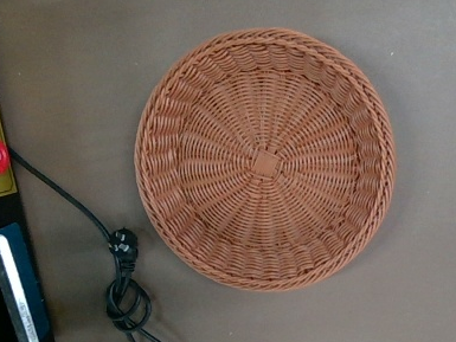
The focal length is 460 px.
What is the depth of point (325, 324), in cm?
61.5
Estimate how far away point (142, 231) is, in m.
0.593
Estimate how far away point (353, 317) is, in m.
0.611
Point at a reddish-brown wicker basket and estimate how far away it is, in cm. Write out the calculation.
Position in the image: (265, 157)
Edges: (173, 67), (358, 252)
Apparent size = sqrt((358 - 173)^2 + (252 - 67)^2) = 262 px
Actual size ≈ 28.7 cm
Depth = focal length * actual size / apparent size = 460 * 28.7 / 262 = 50.4 cm
